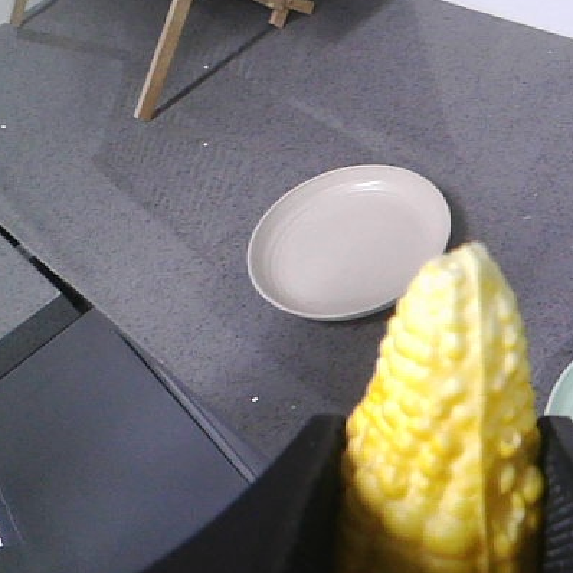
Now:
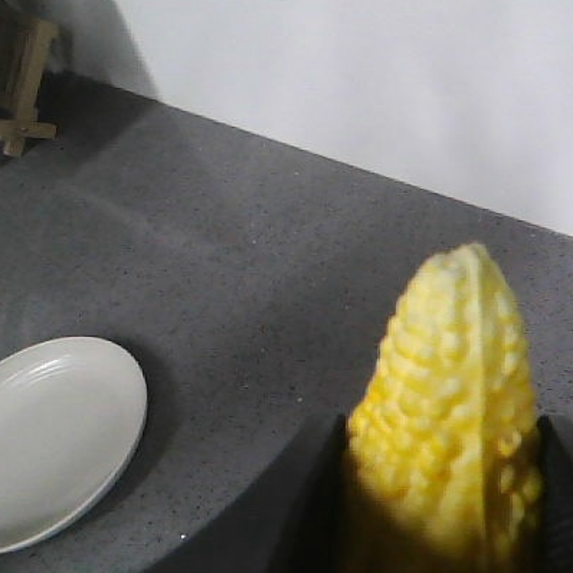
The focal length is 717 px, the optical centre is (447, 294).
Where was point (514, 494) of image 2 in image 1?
moved
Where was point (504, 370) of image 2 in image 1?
moved
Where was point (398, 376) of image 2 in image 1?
moved
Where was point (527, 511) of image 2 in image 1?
moved
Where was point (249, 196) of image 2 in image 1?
[506, 69]
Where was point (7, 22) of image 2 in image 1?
out of view
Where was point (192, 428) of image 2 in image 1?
hidden
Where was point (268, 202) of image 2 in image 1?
[525, 74]
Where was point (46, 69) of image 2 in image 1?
out of view
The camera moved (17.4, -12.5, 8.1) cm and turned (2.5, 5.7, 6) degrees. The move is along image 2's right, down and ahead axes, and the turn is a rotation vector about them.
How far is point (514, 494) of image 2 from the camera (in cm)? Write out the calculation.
Match in image 1: it moved, so can't triangulate
Depth ≈ 10.5 cm
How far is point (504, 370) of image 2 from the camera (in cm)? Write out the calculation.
Match in image 1: it moved, so can't triangulate
Depth ≈ 10.5 cm
